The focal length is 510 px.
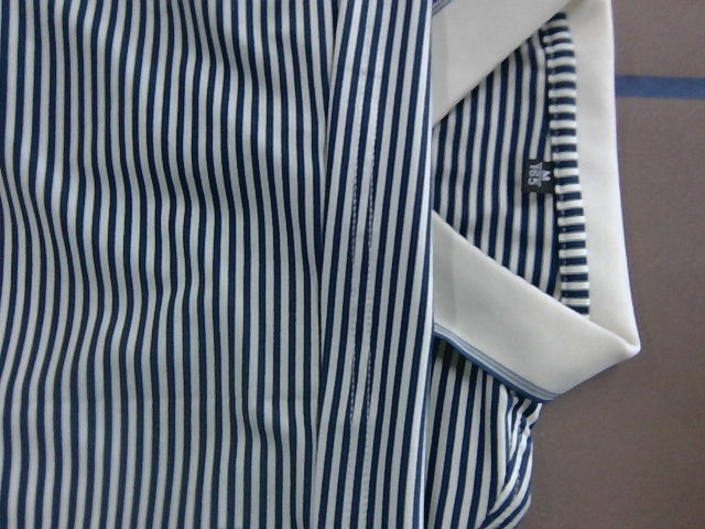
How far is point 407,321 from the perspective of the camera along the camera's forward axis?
19.8 centimetres

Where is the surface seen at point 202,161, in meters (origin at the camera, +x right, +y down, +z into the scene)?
(-0.062, -0.041, 0.207)

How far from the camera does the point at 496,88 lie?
215 millimetres

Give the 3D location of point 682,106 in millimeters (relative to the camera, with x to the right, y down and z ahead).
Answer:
(143, -68, 221)

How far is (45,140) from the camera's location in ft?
0.685

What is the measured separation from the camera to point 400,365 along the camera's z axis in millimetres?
197

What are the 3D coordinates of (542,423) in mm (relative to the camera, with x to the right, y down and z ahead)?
(77, 66, 209)

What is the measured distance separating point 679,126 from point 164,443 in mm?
253

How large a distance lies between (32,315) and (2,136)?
74 mm

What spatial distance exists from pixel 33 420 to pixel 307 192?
0.141 metres

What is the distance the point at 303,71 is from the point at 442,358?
0.433 ft

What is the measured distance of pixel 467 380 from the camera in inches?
8.02

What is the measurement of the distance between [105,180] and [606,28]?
21.6 centimetres

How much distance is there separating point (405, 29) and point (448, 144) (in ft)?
0.166

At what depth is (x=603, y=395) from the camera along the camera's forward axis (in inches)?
8.28

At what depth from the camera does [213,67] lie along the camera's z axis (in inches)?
8.38

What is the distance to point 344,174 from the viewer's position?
204 mm

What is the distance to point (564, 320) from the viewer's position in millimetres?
199
